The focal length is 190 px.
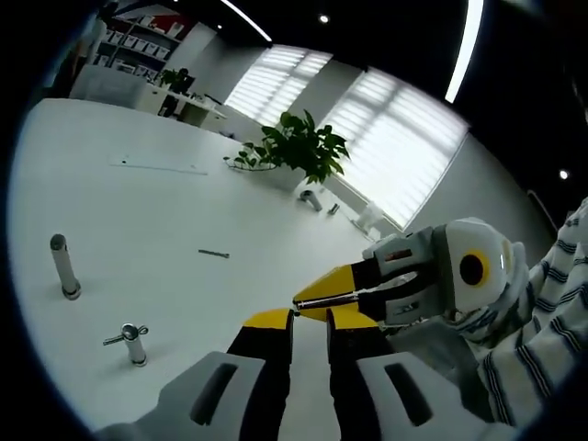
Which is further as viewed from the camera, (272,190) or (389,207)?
(389,207)

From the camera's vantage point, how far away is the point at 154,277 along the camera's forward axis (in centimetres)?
17.0

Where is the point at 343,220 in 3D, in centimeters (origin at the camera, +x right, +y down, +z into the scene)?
(21.9, -2.8, 116.1)

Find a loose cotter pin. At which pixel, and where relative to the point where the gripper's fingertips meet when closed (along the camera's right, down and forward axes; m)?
(212, 254), offset (-0.149, -0.013, 0.158)

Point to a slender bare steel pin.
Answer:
(63, 266)

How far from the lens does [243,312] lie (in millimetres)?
224

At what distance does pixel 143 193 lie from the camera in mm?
254

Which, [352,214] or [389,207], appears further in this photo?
[389,207]

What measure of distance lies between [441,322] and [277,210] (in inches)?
20.79

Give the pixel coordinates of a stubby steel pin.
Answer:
(135, 342)

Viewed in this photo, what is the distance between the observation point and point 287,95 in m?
2.76

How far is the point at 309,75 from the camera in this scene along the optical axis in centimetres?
258.2

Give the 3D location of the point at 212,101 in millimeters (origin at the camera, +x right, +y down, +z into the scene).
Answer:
(-1794, -2344, 2841)

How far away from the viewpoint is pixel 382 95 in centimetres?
213.2

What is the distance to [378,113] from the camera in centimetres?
218.9

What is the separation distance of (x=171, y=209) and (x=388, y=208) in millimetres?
2340

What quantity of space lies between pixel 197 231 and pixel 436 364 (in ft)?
1.46

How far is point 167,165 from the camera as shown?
0.38m

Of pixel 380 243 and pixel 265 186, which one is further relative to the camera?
pixel 265 186

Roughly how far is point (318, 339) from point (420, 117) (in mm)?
2775
